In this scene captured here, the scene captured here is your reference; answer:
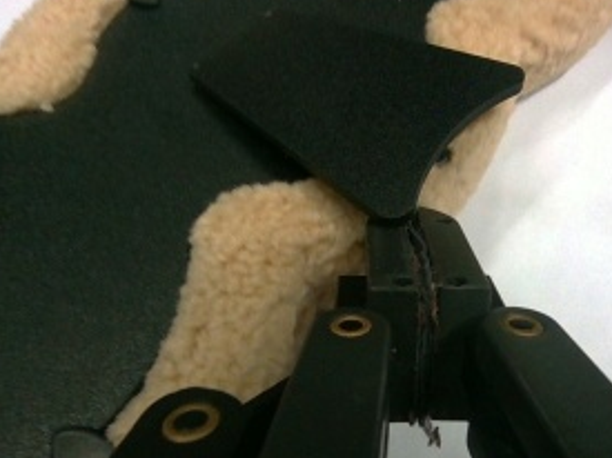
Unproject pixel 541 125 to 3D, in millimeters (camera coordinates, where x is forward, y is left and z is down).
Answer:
(144, -74, -33)

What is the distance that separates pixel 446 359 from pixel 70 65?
117 millimetres

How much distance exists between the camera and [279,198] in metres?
0.10

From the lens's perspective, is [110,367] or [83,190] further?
[83,190]

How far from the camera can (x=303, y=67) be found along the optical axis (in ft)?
0.40

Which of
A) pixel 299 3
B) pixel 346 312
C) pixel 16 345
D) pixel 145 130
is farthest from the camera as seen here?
pixel 299 3

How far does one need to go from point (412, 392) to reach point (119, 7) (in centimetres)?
13.1

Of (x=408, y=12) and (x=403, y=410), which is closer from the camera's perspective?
(x=403, y=410)

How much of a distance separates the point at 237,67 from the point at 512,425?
10.3 cm

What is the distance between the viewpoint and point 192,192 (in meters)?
0.11

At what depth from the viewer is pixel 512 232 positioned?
0.13 m

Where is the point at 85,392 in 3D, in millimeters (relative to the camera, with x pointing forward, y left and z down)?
(91, 39, 29)

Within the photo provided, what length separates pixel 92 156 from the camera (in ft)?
0.39

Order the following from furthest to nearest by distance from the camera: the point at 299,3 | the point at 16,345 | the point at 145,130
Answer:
the point at 299,3 > the point at 145,130 > the point at 16,345

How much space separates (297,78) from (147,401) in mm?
77

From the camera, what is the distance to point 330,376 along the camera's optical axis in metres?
0.06

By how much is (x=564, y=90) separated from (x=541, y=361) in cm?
12.3

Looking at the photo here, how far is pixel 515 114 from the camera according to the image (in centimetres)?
14.7

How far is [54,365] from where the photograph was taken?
94 mm

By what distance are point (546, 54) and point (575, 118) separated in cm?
2.7

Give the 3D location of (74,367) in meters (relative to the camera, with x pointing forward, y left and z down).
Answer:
(0.093, 0.042, 0.026)

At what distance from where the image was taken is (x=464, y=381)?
0.07 m
